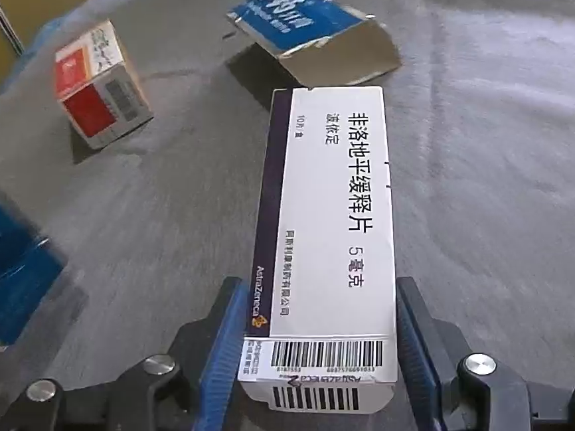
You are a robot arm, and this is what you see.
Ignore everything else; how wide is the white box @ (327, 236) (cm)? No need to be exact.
It's about 4 cm across.
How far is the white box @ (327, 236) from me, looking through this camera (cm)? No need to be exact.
Maybe 12 cm.
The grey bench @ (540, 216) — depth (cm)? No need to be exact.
It's roughly 15 cm from the lens.
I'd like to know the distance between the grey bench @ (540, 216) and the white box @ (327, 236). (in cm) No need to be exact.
Approximately 10 cm.
